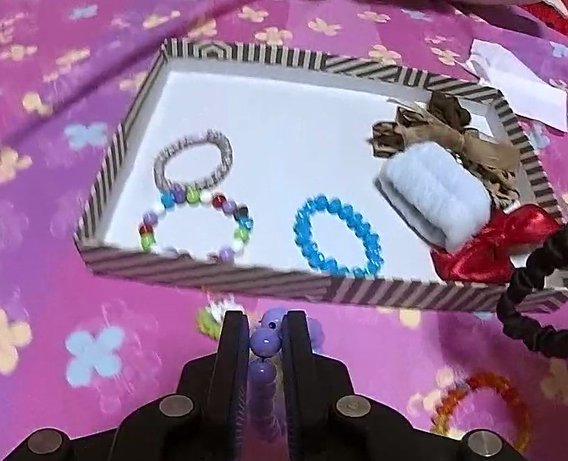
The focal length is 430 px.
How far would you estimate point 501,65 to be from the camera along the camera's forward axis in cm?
45.1

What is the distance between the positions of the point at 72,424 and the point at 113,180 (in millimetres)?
159

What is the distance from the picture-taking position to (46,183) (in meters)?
0.285

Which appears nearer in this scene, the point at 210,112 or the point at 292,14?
the point at 210,112

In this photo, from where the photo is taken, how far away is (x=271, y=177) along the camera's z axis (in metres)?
0.311

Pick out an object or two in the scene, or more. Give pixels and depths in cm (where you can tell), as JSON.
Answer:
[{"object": "orange bead bracelet", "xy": [480, 410]}, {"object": "striped-rim tray", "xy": [198, 268], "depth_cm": 23.1}, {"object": "blue beaded bracelet", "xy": [338, 236]}, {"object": "purple bead bracelet", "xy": [263, 375]}, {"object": "black scrunchie", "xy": [545, 291]}, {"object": "white fluffy band", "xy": [432, 190]}]

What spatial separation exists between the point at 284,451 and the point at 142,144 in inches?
9.61

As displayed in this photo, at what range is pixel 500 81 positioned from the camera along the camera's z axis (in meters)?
0.430

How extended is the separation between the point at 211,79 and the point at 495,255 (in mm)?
285

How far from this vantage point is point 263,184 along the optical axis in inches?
12.05

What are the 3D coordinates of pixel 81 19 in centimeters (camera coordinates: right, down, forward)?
(-25.5, -26.5, 44.4)

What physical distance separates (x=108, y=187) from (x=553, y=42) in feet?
2.117

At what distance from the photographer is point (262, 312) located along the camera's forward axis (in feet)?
0.819

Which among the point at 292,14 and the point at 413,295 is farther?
the point at 292,14

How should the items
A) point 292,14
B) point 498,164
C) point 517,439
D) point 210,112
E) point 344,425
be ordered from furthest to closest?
point 292,14 → point 210,112 → point 498,164 → point 517,439 → point 344,425

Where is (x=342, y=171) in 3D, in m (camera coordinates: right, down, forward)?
(0.045, -0.045, 0.324)

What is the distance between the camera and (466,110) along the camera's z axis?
35.8cm

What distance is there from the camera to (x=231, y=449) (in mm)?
72
